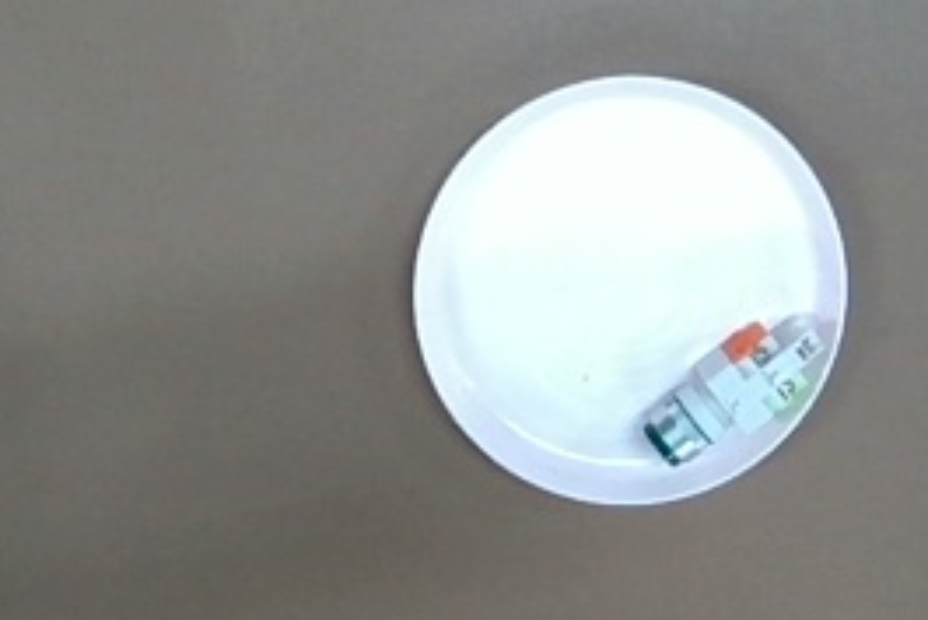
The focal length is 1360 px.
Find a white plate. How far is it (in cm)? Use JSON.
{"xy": [628, 218], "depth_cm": 58.4}
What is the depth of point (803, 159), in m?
0.567
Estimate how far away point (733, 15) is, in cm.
56.8
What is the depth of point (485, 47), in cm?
57.2
